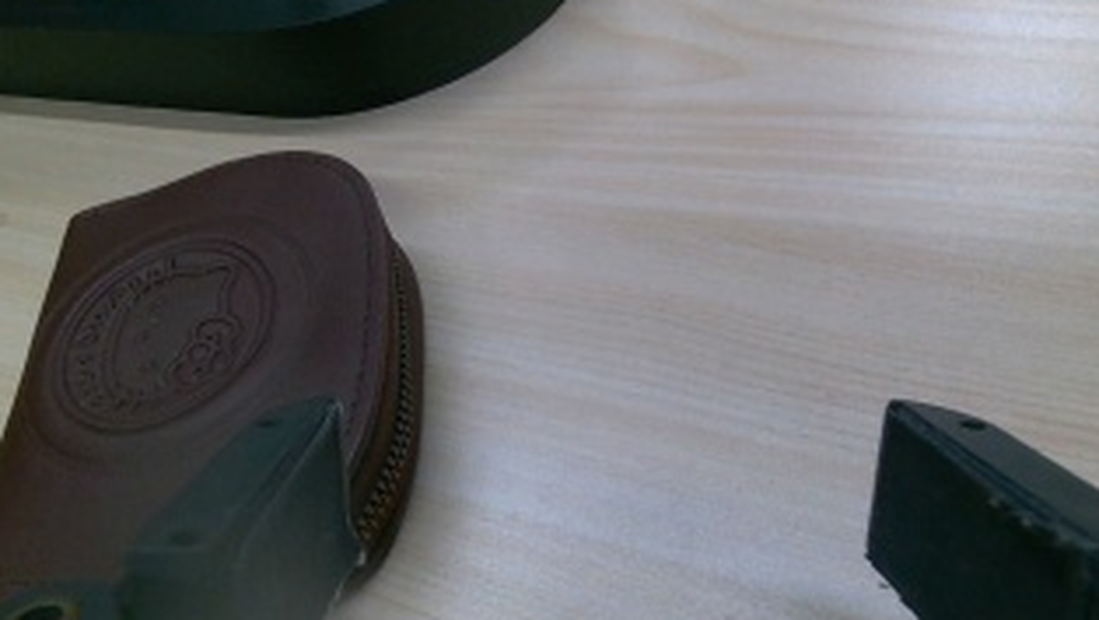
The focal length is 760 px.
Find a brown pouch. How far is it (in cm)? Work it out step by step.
Location: (229, 306)
Endpoints: (19, 393), (420, 354)
Size in the image = sqrt((420 - 19)^2 + (393 - 354)^2) = 403 px
Actual size ≈ 8.3 cm
Distance = focal length * actual size / size in the image = 760 * 8.3 / 403 = 15.7 cm
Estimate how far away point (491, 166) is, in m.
0.199
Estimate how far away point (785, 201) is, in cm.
17.5
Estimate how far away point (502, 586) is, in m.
0.145
